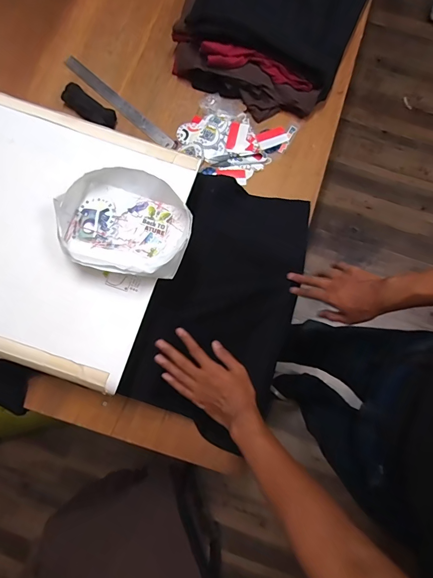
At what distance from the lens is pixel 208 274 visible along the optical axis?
73.2 centimetres

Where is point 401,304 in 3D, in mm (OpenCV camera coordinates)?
(288, 24, 556)

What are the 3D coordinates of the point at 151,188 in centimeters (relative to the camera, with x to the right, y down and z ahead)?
(-10.1, -15.6, 55.8)

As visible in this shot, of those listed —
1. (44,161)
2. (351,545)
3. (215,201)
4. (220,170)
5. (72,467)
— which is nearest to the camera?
(351,545)

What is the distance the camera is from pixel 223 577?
50.22 inches

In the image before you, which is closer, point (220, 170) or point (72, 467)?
point (220, 170)

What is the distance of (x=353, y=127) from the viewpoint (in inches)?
65.72

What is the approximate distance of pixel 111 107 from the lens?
0.777 m

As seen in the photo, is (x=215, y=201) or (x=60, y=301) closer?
(x=60, y=301)

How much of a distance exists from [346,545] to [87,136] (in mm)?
656

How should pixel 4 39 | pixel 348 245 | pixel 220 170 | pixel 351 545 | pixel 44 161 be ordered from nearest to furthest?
pixel 351 545
pixel 44 161
pixel 220 170
pixel 4 39
pixel 348 245

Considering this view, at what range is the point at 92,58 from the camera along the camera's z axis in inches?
32.57

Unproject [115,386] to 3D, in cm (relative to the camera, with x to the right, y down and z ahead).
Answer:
(-15.0, 14.5, 53.0)

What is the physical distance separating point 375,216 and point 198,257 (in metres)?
1.161

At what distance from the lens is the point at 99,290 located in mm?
550

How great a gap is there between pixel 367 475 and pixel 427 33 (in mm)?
2177

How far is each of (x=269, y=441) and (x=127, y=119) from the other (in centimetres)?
70.2

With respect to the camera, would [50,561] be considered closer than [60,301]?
No

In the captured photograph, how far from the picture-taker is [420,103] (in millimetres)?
1719

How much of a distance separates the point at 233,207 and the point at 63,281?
344mm

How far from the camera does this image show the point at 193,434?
67.7 cm

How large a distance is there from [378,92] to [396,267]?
87.1 cm

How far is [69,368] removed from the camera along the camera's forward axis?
0.528 m
